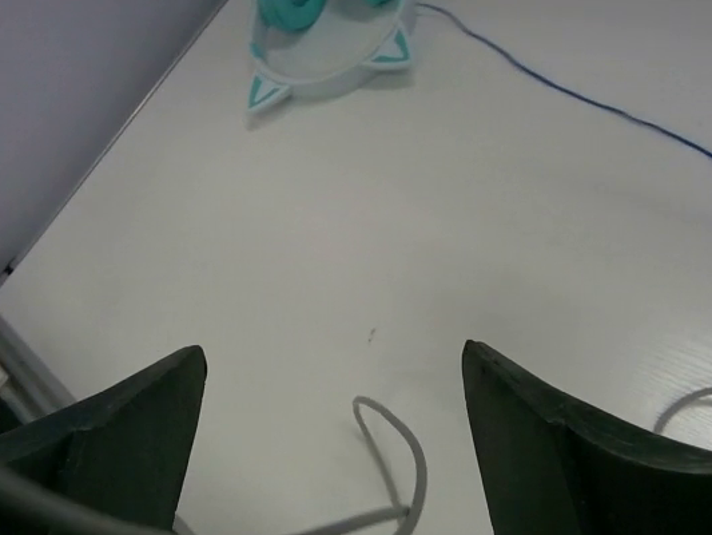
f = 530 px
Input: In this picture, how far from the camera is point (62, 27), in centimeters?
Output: 59.5
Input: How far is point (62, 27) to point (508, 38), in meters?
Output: 0.486
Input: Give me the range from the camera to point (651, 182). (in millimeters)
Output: 351
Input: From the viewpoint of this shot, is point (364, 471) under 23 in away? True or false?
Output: true
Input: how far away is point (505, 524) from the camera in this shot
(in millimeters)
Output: 109
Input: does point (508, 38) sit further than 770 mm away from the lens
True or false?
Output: false
